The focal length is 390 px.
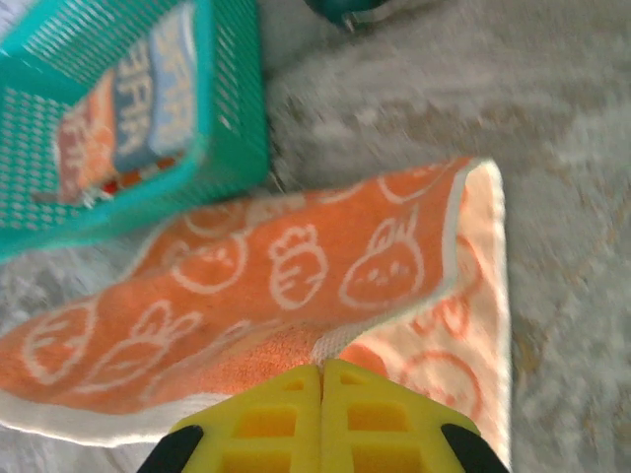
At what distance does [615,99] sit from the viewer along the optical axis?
204mm

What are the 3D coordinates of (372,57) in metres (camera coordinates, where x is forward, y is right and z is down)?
(0.289, 0.042, -0.135)

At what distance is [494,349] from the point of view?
0.671 ft

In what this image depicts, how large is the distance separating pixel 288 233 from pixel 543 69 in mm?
182

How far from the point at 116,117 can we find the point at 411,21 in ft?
0.95

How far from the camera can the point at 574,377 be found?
7.75 inches

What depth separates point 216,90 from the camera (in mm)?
232

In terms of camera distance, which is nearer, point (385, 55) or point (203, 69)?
point (203, 69)

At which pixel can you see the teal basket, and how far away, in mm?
[237,138], 272 mm

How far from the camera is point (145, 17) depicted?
15.42 inches

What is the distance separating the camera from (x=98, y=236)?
40.7cm

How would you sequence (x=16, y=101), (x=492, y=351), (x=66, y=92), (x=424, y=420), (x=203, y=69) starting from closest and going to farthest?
1. (x=424, y=420)
2. (x=492, y=351)
3. (x=203, y=69)
4. (x=16, y=101)
5. (x=66, y=92)

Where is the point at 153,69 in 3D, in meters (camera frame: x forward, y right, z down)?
(0.359, -0.154, -0.157)

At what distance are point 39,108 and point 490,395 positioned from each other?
0.55 meters

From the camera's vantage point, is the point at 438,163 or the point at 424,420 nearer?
the point at 424,420

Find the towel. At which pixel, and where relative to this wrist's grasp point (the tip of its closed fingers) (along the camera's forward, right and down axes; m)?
[297, 266], offset (0.145, -0.013, -0.017)

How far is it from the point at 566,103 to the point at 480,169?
5.9 centimetres

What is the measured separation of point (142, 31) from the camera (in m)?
0.41

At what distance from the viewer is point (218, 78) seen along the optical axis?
234 millimetres
